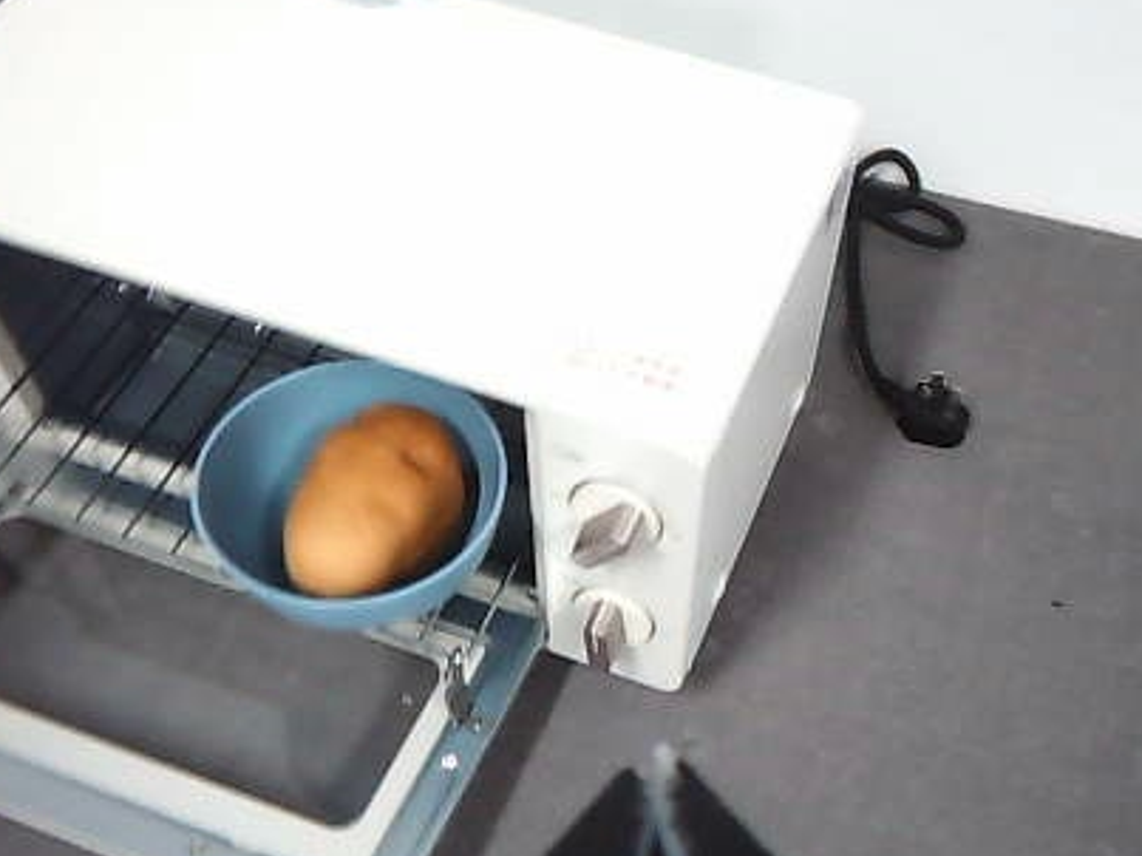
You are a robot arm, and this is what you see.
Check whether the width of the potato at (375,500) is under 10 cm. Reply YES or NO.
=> YES.
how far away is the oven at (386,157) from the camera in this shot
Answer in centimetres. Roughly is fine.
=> 50 cm.
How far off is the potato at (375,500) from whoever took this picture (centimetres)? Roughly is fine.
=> 48 cm.
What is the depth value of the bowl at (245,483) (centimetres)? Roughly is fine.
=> 51 cm.
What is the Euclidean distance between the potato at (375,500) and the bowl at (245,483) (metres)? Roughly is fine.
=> 0.07 m.
